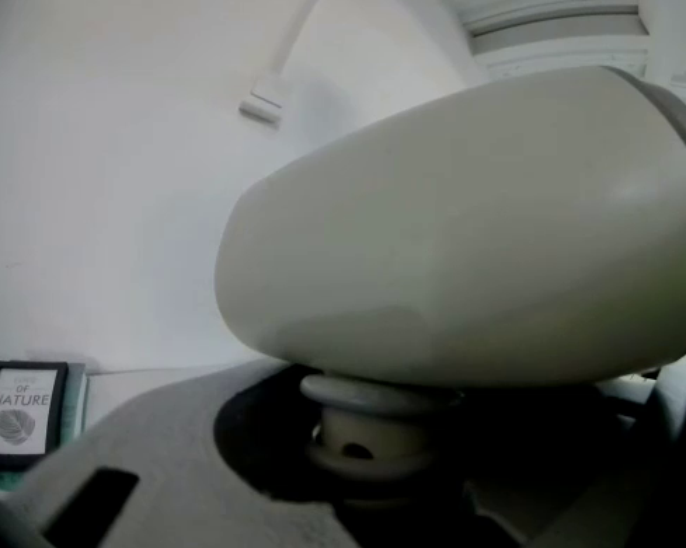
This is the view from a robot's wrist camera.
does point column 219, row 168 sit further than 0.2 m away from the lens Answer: Yep
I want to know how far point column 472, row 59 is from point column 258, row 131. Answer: 1.509 m
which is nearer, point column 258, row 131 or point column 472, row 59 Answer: Point column 258, row 131
